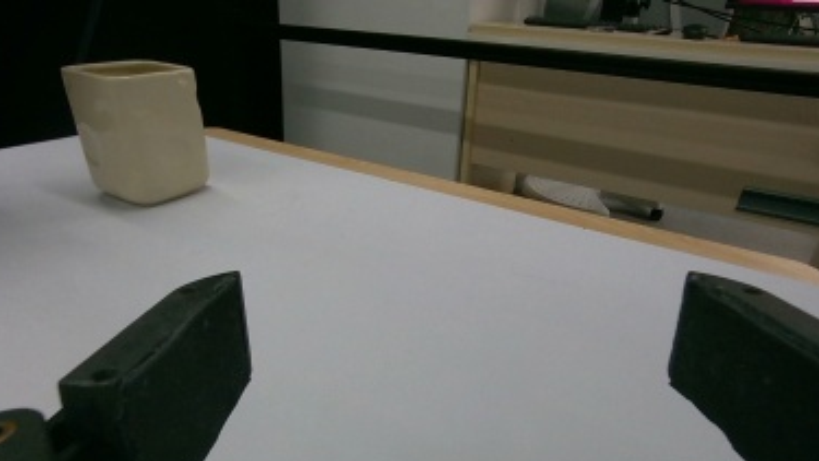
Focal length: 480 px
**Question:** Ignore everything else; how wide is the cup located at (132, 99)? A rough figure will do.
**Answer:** 4 inches

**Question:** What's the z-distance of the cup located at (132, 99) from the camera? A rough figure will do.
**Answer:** 15 inches

